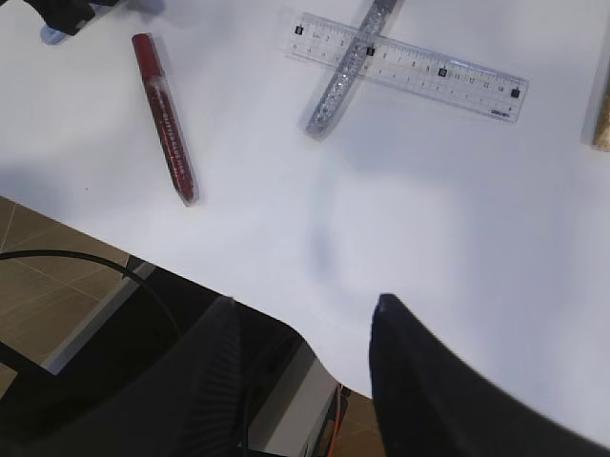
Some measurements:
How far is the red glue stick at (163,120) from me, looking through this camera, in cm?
34.5 centimetres
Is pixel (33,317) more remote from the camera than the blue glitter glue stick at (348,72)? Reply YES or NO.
YES
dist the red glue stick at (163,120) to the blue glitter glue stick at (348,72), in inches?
5.5 inches
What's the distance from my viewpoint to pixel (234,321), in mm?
105 millimetres
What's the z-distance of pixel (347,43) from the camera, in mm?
329 millimetres
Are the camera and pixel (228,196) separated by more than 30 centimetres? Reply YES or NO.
YES
